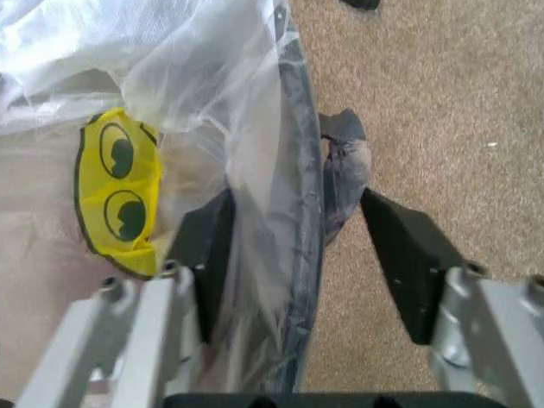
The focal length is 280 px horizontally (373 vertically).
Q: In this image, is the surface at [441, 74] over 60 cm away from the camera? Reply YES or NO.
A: NO
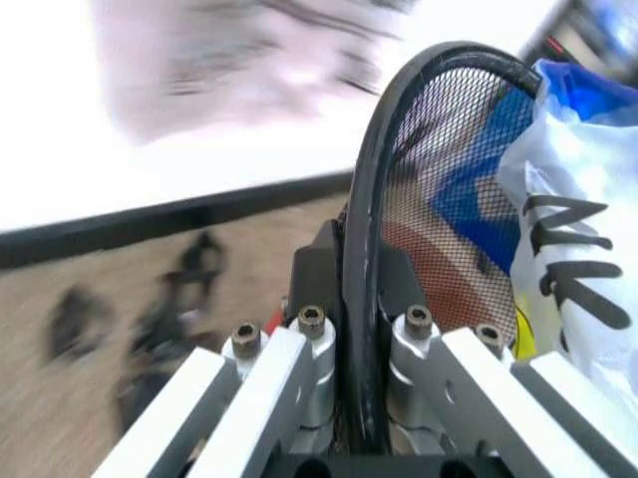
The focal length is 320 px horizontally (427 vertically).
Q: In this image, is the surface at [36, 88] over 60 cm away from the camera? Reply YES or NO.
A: NO
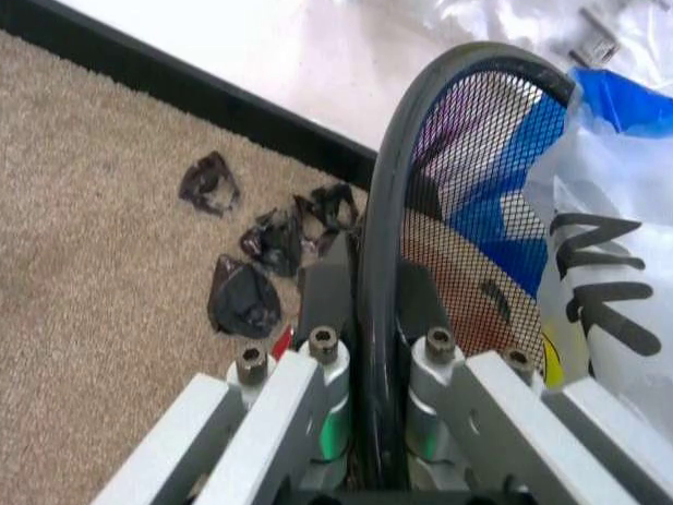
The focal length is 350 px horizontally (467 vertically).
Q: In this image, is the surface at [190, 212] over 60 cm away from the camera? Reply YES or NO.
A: NO
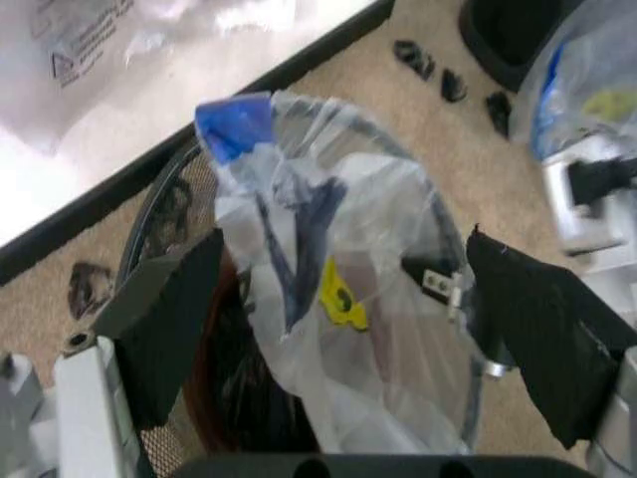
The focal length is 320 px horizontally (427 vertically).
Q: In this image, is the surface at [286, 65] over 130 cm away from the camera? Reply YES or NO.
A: NO
